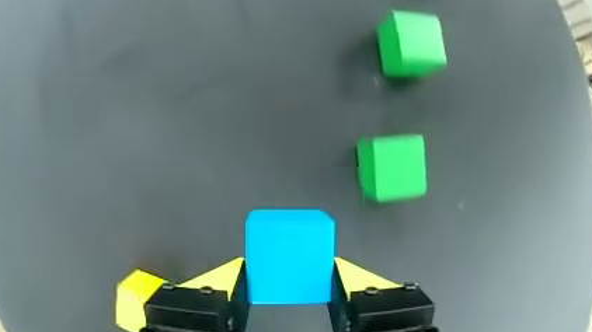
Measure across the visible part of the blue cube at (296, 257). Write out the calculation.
True size ≈ 3.1 cm
Edge pixels: (244, 257), (334, 257)
Apparent size = 334 - 244 = 90 px
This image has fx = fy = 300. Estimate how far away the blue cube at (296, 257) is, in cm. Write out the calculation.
Distance from the camera = focal length * true size / apparent size = 300 * 3.1 / 90 = 10.3 cm
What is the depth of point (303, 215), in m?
0.107
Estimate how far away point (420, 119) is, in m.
0.176
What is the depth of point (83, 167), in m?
0.166
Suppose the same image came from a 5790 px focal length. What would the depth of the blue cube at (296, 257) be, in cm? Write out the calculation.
Distance from the camera = focal length * true size / apparent size = 5790 * 3.1 / 90 = 199.4 cm
